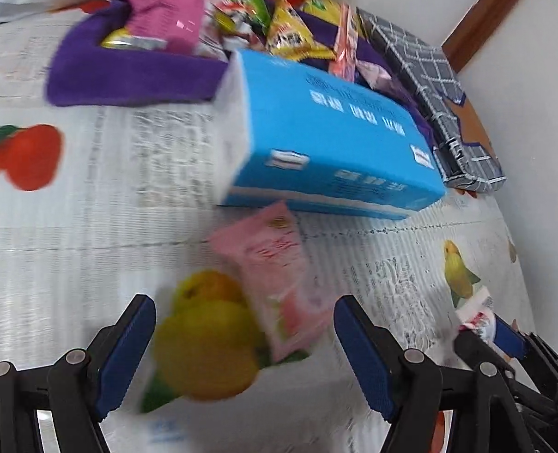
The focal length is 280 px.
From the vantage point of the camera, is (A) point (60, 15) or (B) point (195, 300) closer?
(B) point (195, 300)

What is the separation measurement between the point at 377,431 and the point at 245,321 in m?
0.114

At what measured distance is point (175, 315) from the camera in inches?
4.80

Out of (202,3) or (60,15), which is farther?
(60,15)

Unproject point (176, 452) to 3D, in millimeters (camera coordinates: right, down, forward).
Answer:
(-42, 101, 90)

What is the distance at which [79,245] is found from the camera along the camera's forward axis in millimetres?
114

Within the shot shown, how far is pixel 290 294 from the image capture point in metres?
0.129

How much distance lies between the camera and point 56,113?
134 mm

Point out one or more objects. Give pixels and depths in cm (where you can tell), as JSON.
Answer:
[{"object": "grey checked cloth", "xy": [431, 87]}, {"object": "purple cloth tray", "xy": [130, 75], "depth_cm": 14.4}, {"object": "blue tissue box", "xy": [324, 134], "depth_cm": 13.6}, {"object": "pink snack packet", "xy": [273, 278], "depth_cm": 13.0}]

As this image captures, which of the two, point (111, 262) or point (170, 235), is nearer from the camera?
point (111, 262)

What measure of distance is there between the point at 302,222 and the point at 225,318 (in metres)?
0.079

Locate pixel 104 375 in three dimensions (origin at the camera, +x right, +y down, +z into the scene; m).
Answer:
(-0.046, 0.041, 0.059)

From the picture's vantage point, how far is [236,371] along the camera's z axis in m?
0.120

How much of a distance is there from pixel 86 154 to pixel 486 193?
534 millimetres

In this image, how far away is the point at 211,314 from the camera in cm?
12.9

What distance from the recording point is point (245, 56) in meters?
0.143

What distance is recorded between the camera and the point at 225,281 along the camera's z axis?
5.55 inches

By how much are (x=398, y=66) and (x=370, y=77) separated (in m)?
0.105
